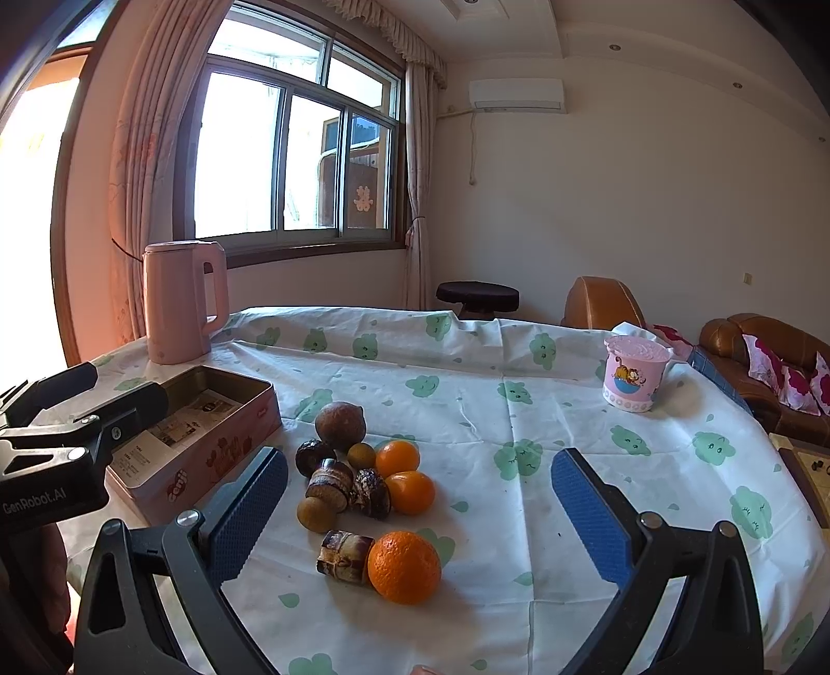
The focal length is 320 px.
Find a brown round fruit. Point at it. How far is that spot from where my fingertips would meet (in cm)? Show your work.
Where the fingertips would meet: at (421, 445), depth ≈ 12.9 cm
Brown round fruit: at (341, 425), depth ≈ 27.3 cm
Forward = object depth - fingertip depth = 27.3 - 12.9 = 14.4 cm
Right of the fingertips ≈ -7.0 cm
Down from the fingertips ≈ 2.4 cm
Distance = sqrt(forward^2 + right^2 + down^2) = sqrt(14.4^2 + (-7.0)^2 + 2.4^2) = 16.2 cm
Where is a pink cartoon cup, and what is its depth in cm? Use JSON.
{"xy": [635, 366], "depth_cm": 34.5}
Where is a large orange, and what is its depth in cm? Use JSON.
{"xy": [404, 566], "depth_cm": 14.4}
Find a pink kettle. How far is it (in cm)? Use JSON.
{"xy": [180, 329], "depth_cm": 45.0}
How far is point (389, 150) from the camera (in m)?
2.082
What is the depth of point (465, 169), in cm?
231.5
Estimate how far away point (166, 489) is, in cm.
17.4
